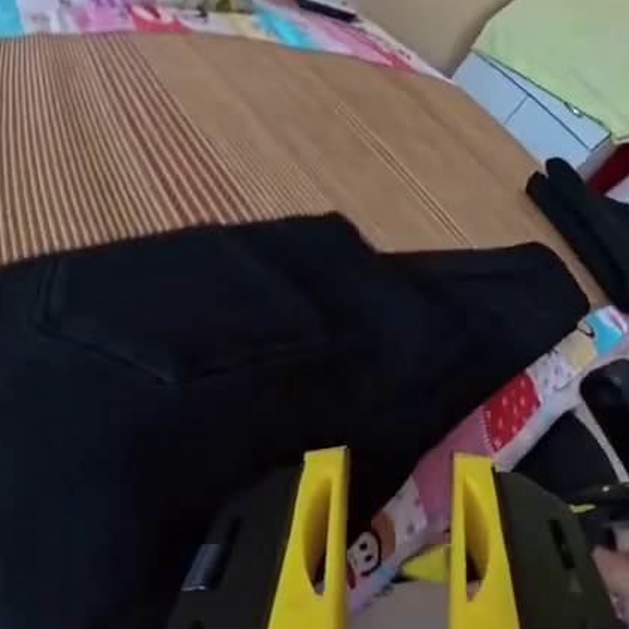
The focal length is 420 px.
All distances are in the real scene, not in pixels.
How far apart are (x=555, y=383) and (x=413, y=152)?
490 millimetres

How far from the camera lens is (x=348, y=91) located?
0.844 m

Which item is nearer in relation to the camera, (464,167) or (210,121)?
(210,121)

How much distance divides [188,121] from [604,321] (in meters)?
0.721

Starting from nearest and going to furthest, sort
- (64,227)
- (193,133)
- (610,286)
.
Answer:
(64,227), (193,133), (610,286)

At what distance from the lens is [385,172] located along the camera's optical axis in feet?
2.124

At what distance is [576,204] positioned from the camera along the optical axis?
809 mm

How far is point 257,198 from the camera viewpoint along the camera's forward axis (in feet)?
1.573

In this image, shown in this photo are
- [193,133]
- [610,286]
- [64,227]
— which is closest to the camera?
[64,227]

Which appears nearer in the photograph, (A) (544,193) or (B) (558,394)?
(B) (558,394)

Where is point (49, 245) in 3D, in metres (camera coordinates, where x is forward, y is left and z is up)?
(0.342, 0.227, 0.075)

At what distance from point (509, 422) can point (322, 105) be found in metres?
0.628

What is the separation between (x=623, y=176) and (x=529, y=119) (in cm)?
64.2

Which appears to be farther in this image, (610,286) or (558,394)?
(610,286)

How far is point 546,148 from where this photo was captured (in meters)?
1.884

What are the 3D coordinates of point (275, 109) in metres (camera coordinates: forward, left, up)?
(0.661, 0.071, 0.328)

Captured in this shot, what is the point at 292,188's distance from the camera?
51.9cm

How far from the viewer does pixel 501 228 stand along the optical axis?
0.693 metres

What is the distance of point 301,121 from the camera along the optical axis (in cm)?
66.4

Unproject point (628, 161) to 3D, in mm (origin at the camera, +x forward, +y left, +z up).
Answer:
(1864, -1571, 967)

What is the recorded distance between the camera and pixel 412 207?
596mm

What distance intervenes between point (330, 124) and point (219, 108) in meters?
0.183

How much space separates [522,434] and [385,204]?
1.132 feet
